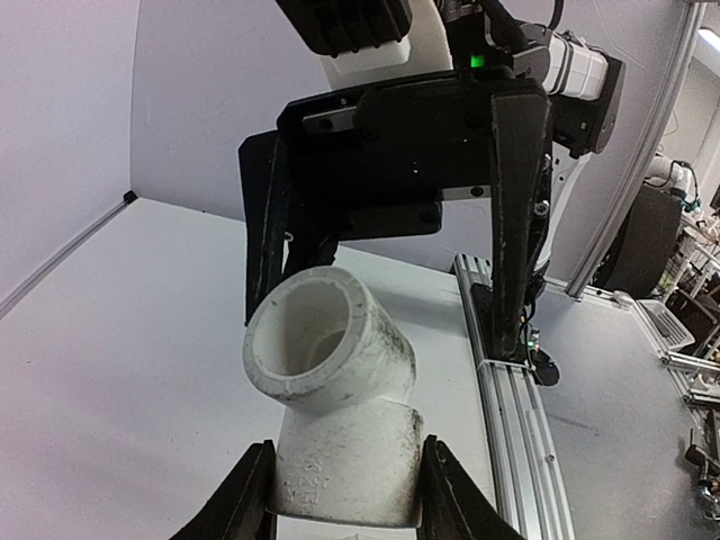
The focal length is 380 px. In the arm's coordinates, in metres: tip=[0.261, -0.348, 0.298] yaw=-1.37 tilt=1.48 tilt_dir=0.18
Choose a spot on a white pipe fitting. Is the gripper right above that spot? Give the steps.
White pipe fitting: pixel (329, 441)
Going straight down, the gripper lands at: (351, 457)
Offset right in the picture ≈ -0.009 m
Offset up in the picture ≈ -0.007 m (as if seen from straight overhead; perspective puts the point's pixel above the landing spot)
Picture right, in the arm's axes = (cos(yaw), sin(yaw)) = (cos(-1.37), sin(-1.37)) = (0.199, -0.980)
Picture up, in the arm's axes = (-sin(yaw), cos(yaw)) = (0.980, 0.199)
Move = offset right · picture right + offset up · picture up = -0.009 · (0.199, -0.980) + (-0.007) · (0.980, 0.199) = (-0.009, 0.007) m
Goal = tip + move = (0.261, -0.348) + (-0.009, 0.007) = (0.252, -0.341) m
Length of the move = √((-0.009)² + 0.007²) = 0.011 m
Lined up (within 0.02 m)? 0.011 < 0.02, so yes
